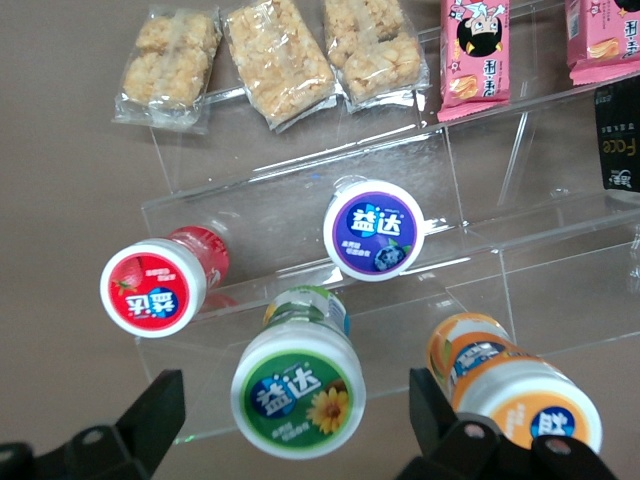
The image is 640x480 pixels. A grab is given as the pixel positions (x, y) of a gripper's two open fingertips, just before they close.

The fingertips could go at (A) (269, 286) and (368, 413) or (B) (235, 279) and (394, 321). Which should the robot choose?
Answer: A

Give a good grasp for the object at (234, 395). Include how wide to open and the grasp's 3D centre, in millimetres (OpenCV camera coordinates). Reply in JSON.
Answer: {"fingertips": [[222, 354], [381, 376]], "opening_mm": 77, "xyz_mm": [-11, 60, 185]}

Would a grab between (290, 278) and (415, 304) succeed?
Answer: No

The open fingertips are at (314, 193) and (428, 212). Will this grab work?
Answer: Yes

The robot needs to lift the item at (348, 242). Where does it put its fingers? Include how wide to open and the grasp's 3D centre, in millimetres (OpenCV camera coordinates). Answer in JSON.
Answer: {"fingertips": [[309, 209], [429, 219]], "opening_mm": 73, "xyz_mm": [28, -16, 235]}

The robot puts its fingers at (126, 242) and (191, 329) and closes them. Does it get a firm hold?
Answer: Yes

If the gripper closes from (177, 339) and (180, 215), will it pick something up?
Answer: Yes

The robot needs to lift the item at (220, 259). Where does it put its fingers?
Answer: [[135, 227], [205, 329]]

